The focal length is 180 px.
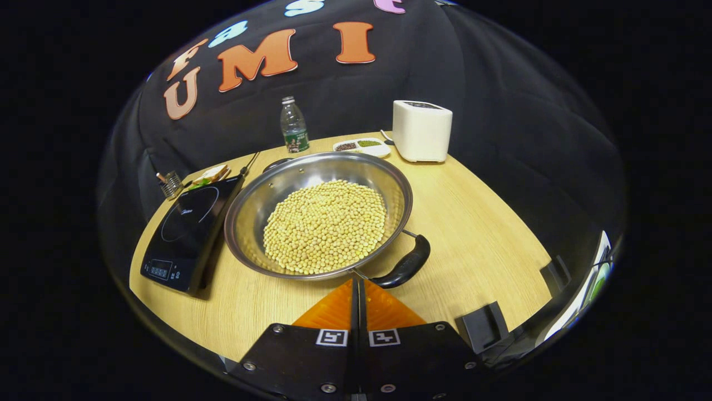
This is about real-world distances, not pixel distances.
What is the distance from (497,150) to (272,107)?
98.9 cm

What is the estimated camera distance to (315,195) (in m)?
0.297

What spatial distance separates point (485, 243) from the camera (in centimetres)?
21.3

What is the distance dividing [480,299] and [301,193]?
1.079 ft

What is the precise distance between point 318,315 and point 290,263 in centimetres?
13.3

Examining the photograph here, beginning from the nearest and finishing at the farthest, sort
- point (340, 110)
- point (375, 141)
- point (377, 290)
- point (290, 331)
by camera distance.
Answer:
point (290, 331)
point (377, 290)
point (375, 141)
point (340, 110)

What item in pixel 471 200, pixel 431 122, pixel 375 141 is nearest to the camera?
pixel 471 200

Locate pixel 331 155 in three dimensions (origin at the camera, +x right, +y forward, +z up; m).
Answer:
(-0.047, 0.310, 0.101)

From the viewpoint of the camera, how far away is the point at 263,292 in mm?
178

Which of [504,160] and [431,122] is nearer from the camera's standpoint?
[431,122]

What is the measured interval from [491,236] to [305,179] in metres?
0.341

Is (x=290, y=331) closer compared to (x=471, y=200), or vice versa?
(x=290, y=331)

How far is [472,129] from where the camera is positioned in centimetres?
66.0

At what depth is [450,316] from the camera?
13.8 cm

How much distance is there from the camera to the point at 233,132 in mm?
575

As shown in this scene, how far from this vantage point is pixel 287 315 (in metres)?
0.155

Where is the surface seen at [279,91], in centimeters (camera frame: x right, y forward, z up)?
(-30.9, 52.1, 51.4)

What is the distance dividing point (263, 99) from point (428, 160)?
0.670 m

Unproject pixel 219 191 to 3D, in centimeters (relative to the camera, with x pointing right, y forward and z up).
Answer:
(-30.0, 30.2, 3.2)

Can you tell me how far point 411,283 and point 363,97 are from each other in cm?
75.1

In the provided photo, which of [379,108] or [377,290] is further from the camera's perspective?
[379,108]

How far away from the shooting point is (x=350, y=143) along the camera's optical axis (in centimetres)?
54.0

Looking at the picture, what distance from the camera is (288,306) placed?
0.165 m
